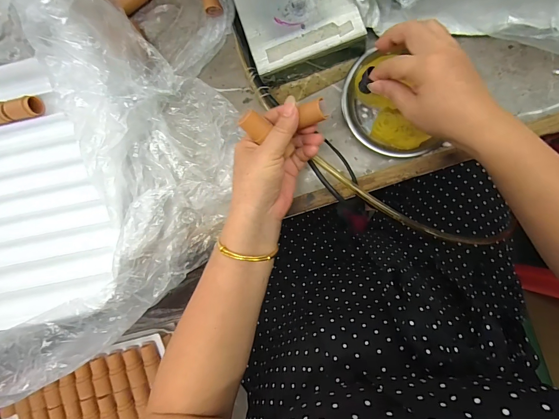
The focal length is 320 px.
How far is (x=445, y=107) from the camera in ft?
0.84

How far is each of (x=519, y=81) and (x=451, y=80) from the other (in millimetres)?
158

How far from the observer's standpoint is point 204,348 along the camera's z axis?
0.30 m

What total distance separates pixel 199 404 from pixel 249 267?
0.412 ft

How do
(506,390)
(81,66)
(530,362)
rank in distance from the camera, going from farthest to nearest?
(81,66)
(530,362)
(506,390)

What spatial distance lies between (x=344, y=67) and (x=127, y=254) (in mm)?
320

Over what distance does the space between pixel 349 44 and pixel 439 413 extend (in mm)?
327

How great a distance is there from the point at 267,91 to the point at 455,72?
0.20m

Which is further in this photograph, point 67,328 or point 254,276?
point 67,328

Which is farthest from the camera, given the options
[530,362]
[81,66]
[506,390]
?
[81,66]

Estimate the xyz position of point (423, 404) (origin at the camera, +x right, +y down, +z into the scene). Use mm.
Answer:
(80, 108, 179)

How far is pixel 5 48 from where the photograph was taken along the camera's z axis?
1.342 ft

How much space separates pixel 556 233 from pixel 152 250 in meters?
0.38

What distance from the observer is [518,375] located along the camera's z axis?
0.795 feet

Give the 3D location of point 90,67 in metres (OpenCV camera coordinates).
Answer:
(-0.191, -0.145, 0.328)

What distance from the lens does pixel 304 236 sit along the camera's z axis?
467mm

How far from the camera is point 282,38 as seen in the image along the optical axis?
33.2 cm

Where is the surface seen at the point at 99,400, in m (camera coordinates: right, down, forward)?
(-0.288, 0.306, 0.552)

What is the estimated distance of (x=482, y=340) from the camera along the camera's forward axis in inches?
10.50

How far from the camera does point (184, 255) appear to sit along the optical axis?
0.35 m

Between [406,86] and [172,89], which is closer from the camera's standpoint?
[406,86]

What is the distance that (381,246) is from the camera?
0.43m

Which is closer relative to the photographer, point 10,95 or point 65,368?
point 65,368
